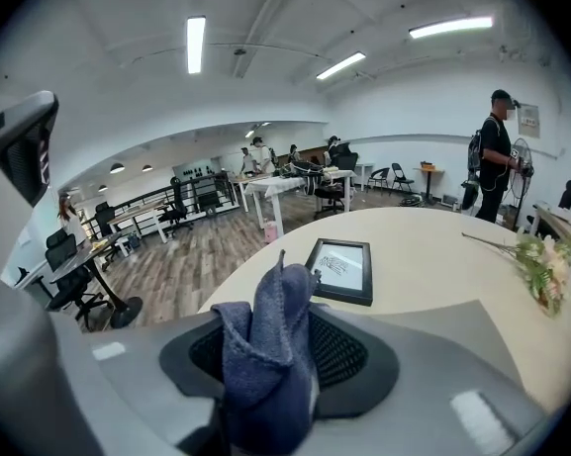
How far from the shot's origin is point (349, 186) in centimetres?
201.0

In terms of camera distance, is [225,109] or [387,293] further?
[225,109]

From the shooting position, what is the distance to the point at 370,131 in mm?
3405

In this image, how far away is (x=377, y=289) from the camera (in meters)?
0.20

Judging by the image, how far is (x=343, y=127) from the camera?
13.149ft

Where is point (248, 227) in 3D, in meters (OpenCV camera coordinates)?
(-0.641, -0.019, 2.552)

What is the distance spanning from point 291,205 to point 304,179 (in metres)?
1.84

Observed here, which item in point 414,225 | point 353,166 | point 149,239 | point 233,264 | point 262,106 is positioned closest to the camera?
point 414,225

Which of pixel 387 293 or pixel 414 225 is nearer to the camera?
pixel 387 293

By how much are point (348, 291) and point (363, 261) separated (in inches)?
3.13

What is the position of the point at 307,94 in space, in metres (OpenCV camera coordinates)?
(0.708, -4.074, 3.648)

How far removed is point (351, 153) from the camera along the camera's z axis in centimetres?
207.7

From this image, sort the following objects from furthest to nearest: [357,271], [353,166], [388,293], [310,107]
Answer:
[310,107], [353,166], [357,271], [388,293]

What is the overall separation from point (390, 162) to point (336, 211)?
2.60 metres

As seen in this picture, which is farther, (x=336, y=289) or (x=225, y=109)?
(x=225, y=109)

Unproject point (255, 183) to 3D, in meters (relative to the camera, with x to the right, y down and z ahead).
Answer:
(-0.371, -0.565, 1.813)

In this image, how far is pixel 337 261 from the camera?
260 millimetres

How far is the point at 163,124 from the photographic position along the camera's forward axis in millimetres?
2280

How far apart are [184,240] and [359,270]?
9.129 ft

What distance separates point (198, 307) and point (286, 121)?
4.65 meters

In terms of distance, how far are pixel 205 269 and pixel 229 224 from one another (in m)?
1.40

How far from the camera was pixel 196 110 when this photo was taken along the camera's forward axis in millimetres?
2532

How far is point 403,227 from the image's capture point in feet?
1.18
